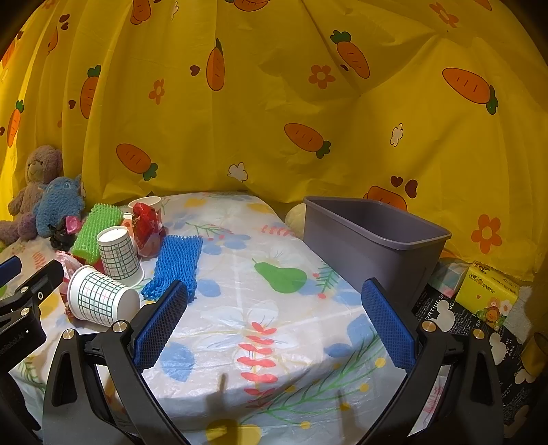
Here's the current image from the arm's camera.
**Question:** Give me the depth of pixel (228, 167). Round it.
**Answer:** 56 cm

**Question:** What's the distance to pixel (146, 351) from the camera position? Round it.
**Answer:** 6 cm

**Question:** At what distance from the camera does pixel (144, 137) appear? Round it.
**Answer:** 53 cm

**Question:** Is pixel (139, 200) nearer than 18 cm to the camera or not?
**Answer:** No

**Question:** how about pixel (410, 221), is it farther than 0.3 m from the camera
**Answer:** Yes

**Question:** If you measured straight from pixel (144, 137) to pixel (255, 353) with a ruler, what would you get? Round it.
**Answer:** 65 cm

